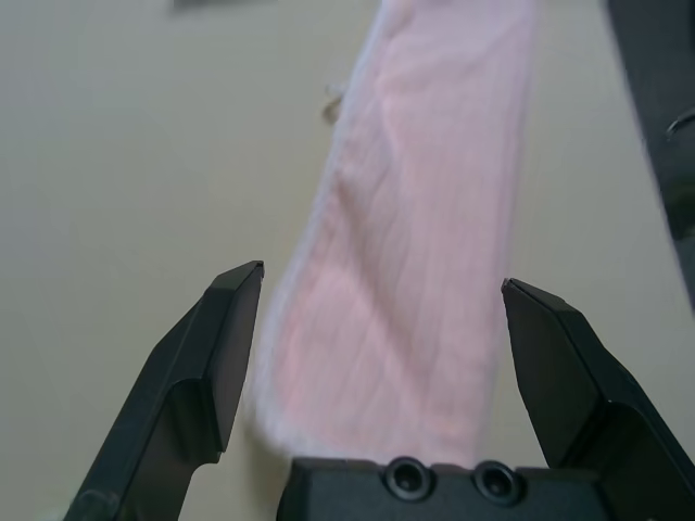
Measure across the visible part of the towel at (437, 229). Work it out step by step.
Actual span ≈ 10.6 cm
Edges: (310, 216), (508, 237)
Apparent span = √((508 − 310)² + (237 − 216)²) = 199 px
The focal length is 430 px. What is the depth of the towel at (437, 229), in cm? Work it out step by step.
Depth = focal length × actual span / apparent span = 430 × 10.6 / 199 = 22.9 cm
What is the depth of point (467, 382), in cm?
19.5
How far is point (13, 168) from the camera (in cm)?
34.1
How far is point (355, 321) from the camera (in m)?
0.214
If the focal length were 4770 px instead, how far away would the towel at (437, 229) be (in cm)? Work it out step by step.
Depth = focal length × actual span / apparent span = 4770 × 10.6 / 199 = 254.1 cm
